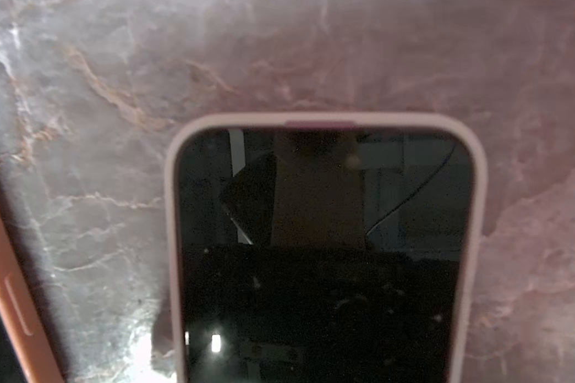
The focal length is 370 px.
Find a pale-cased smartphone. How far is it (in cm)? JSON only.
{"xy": [318, 289], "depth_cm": 9.8}
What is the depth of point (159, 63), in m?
0.095
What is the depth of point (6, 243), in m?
0.109
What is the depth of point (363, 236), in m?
0.093
